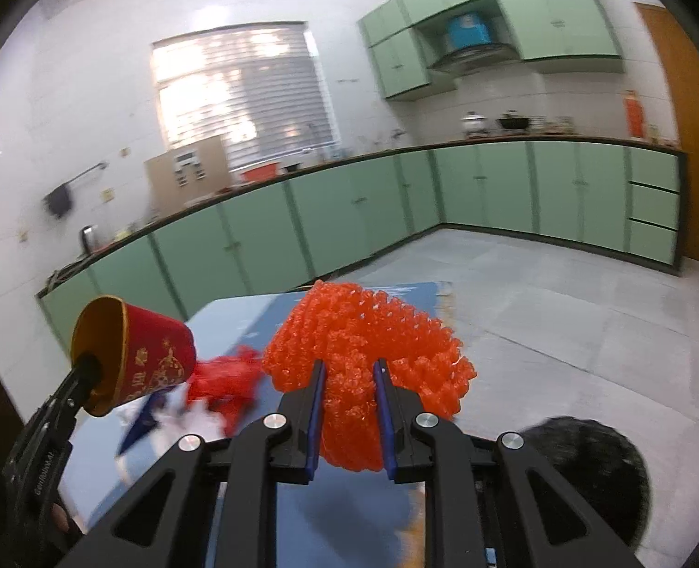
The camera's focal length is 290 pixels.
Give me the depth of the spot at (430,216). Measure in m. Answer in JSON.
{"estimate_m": 2.42}
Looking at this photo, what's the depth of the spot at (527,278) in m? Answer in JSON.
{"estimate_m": 1.38}
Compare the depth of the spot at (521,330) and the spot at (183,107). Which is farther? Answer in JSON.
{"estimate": "spot at (183,107)"}
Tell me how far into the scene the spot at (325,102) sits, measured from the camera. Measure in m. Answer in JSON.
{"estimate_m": 2.21}
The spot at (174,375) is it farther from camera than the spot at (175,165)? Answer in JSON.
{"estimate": false}
